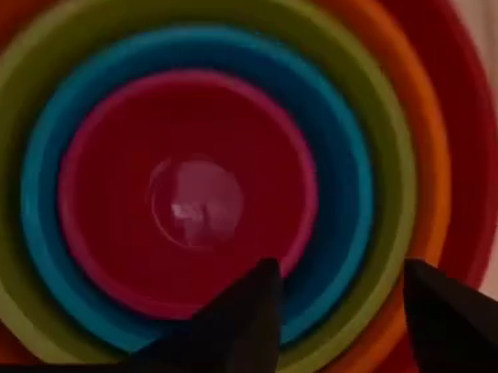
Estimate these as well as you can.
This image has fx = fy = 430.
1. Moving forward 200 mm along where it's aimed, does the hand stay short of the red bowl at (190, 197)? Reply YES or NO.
NO
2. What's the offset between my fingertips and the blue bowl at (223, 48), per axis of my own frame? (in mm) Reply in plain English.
It's 46 mm left, 52 mm up and 115 mm forward.
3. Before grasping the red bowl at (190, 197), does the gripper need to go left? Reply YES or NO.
YES
